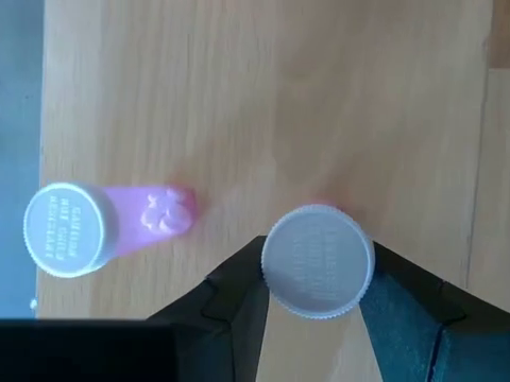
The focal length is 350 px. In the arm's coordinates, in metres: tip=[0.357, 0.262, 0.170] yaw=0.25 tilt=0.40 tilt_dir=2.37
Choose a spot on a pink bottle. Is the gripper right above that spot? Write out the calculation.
Pink bottle: at (317, 261)
Spot straight below the gripper: (318, 253)
Offset right in the picture ≈ 0.003 m
Offset up in the picture ≈ 0.003 m
Picture right, in the arm's axes = (cos(yaw), sin(yaw)) = (cos(0.25), sin(0.25)) = (0.969, 0.247)
Picture up, in the arm's axes = (-sin(yaw), cos(yaw)) = (-0.247, 0.969)
Move = offset right × picture right + offset up × picture up = 0.003 × (0.969, 0.247) + 0.003 × (-0.247, 0.969) = (0.002, 0.004) m
Target = tip + move = (0.357, 0.262) + (0.002, 0.004) = (0.359, 0.266) m
Length of the move = √(0.002² + 0.004²) = 0.004 m
Lined up (within 0.02 m)? 0.004 < 0.02, so yes
